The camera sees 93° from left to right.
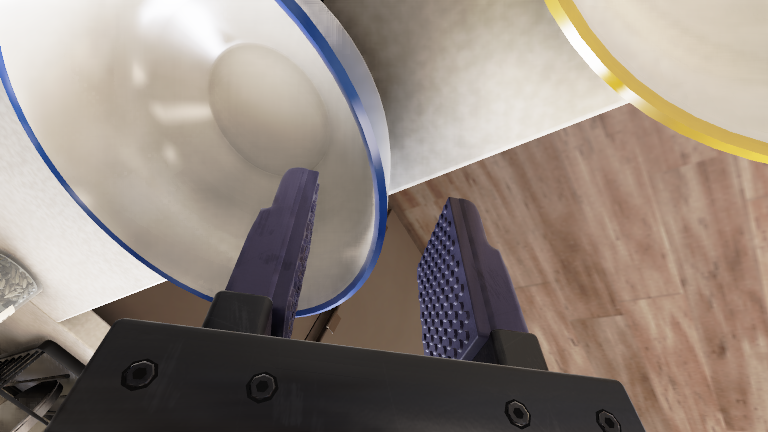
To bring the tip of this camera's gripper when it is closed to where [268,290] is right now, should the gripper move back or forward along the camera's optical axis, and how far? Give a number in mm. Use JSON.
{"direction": "back", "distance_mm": 53}

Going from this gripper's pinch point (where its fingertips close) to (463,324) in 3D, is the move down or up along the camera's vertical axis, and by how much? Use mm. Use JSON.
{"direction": "down", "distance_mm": 24}

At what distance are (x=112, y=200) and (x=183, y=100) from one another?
0.057 metres

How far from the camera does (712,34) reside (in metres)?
0.091

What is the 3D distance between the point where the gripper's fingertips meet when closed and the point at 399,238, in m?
1.050

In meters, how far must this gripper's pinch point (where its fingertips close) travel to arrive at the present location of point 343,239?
0.038

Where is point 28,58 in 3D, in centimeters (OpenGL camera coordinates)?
(-12.7, 5.6, -13.1)

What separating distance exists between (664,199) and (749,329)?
57.0 centimetres

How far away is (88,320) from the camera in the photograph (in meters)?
0.478

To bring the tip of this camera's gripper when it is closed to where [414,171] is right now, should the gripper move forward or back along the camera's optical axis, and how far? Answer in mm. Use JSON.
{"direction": "forward", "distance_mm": 38}

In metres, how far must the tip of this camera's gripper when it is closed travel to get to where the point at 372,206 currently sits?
0.015

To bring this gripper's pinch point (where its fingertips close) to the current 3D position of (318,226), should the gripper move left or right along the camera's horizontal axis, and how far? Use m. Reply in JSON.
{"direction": "left", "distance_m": 0.029}

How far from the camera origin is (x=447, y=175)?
3.893 ft

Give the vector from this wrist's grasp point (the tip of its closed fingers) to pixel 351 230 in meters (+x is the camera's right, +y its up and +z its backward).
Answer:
(-0.011, -0.003, -0.032)

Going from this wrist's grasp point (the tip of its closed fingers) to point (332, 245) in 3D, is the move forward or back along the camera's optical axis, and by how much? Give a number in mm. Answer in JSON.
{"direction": "forward", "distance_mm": 39}

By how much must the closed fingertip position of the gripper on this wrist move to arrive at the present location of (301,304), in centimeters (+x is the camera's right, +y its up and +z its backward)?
(-3.2, -3.5, -2.6)

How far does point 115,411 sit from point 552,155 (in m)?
1.137

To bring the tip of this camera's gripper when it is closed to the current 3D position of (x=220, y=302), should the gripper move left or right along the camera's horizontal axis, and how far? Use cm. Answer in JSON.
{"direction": "left", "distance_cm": 2.8}

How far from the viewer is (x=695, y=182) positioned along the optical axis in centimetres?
96.6

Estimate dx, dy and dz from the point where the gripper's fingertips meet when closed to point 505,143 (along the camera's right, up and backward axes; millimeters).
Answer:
(53, 33, -17)
